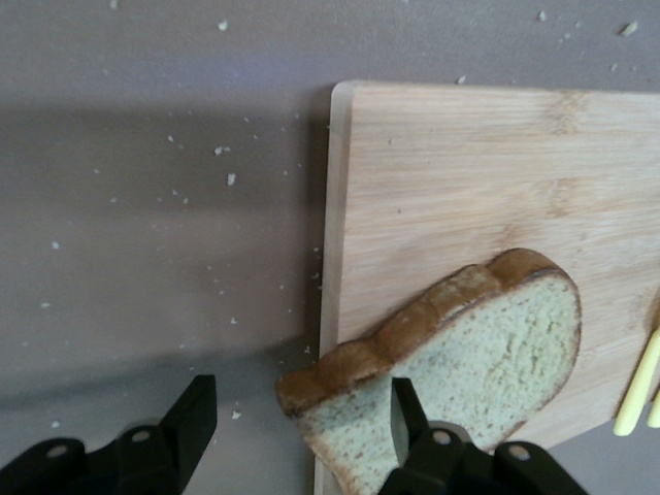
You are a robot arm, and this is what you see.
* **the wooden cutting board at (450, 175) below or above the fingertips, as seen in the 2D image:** above
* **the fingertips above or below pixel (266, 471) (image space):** above
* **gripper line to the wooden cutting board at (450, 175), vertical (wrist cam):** up 9 centimeters
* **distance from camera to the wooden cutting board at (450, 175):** 15 centimeters
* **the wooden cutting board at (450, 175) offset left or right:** right 6 centimeters
